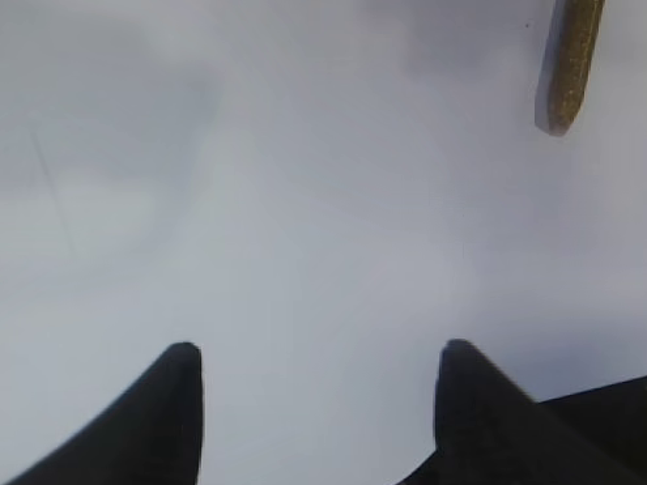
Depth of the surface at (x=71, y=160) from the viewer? Approx. 258 millimetres
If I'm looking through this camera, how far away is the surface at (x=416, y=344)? Approx. 295 millimetres
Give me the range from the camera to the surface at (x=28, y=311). Approx. 269 millimetres
